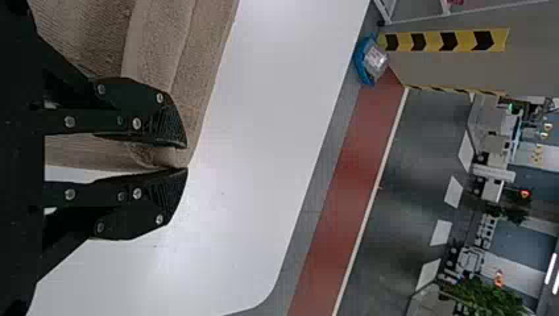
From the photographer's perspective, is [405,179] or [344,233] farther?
[405,179]

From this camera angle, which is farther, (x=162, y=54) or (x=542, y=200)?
(x=542, y=200)

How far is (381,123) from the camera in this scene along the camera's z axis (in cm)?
260.4

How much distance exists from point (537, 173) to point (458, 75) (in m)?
11.97

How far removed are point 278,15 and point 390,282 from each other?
4512 millimetres

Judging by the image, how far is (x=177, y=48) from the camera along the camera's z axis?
24.5cm

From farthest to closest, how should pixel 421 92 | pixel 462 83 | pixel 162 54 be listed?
pixel 421 92, pixel 462 83, pixel 162 54

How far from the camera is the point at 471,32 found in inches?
67.97

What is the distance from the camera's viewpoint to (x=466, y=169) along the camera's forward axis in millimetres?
6812

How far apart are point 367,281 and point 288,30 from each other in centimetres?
352.0

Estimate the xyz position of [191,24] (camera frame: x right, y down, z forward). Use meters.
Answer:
(-0.081, -0.117, 0.252)

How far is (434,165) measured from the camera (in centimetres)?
441.9

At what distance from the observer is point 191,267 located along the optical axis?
0.32 meters

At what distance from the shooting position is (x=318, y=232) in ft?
7.22

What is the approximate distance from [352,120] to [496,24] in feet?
3.35

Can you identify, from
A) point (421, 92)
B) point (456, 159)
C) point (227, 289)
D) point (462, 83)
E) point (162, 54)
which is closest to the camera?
point (162, 54)

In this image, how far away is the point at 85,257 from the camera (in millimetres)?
234

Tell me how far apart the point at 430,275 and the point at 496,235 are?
26.158 ft

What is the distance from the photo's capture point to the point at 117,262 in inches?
10.03

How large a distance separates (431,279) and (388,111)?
5843 mm

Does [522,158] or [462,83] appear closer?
[462,83]

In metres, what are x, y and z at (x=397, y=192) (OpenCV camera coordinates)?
(1.362, 0.433, 3.421)

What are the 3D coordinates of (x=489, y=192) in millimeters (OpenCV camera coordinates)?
(6165, 1082, 8490)
